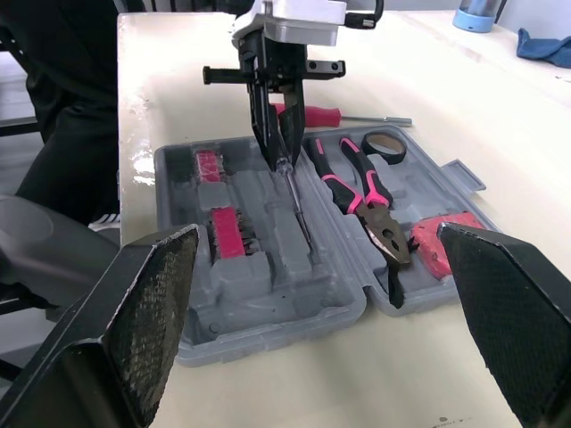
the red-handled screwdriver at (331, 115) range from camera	0.371 m
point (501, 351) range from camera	0.073 m
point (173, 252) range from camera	0.079 m
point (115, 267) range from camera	0.067 m
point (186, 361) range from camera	0.185 m
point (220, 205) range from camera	0.263 m
